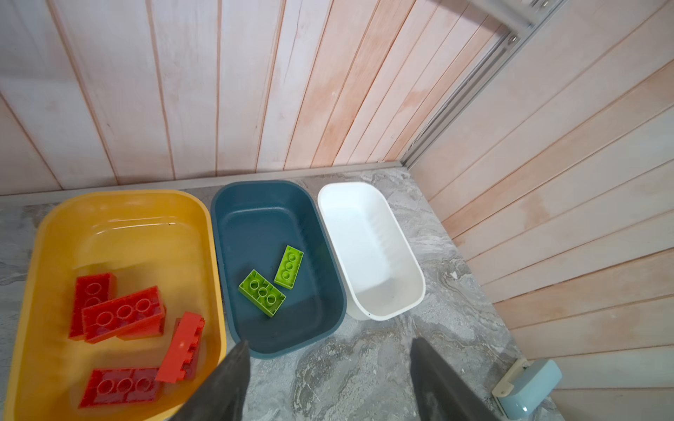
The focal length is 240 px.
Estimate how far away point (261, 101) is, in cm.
37.7
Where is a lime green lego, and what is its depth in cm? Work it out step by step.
Position in the image: (263, 294)
Edges: (244, 278), (278, 307)
Apparent span = sqrt((278 - 244)^2 + (307 - 278)^2) = 45 px
True span ≈ 6.4 cm
Depth = focal length * true span / apparent span = 240 * 6.4 / 45 = 34.1 cm
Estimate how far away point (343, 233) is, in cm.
48.2
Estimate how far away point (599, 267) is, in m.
0.46
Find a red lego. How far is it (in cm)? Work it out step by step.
Position in the image: (186, 339)
Edges: (170, 344), (194, 354)
Apparent span = sqrt((194 - 170)^2 + (354 - 344)^2) = 26 px
True span ≈ 2.7 cm
Depth = focal length * true span / apparent span = 240 * 2.7 / 26 = 24.9 cm
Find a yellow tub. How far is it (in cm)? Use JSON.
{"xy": [141, 234], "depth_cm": 33.3}
